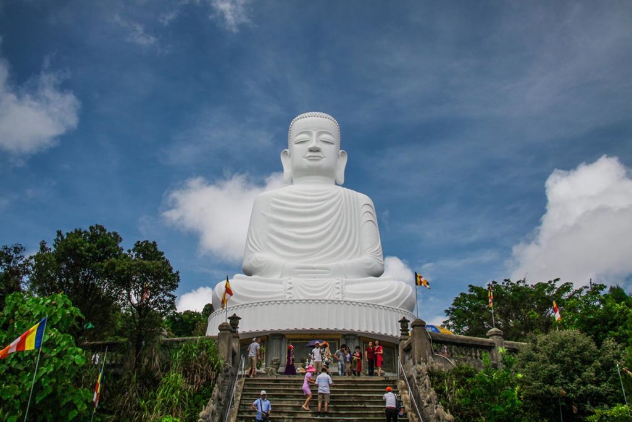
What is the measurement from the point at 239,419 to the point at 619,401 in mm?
9023

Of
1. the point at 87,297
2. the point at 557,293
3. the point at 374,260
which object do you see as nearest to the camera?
the point at 87,297

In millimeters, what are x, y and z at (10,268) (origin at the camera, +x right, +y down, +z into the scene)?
(-9552, 1802, 18438)

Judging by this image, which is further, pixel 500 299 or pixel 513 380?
pixel 500 299

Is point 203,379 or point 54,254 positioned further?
point 54,254

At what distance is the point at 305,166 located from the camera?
26.5 meters

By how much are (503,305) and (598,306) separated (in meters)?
14.3

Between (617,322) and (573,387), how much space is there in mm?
4881

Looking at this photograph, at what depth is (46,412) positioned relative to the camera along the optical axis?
12297 millimetres

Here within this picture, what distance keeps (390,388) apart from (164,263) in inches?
382

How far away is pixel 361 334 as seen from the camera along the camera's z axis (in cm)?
2033

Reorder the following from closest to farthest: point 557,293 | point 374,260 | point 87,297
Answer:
1. point 87,297
2. point 374,260
3. point 557,293

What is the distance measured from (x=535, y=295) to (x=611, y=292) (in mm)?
9839

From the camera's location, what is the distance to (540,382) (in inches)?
586

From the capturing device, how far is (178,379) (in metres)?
14.2

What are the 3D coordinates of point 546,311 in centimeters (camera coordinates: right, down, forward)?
(1279, 560, 3275)

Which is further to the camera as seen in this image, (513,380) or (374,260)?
(374,260)

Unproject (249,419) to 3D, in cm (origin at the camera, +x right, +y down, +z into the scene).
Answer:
(-149, 471, 1330)

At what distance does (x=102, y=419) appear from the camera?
13828 mm

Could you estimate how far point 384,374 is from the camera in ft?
60.8

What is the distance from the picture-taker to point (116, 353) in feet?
56.2

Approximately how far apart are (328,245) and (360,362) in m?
7.06

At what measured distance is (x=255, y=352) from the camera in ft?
52.5
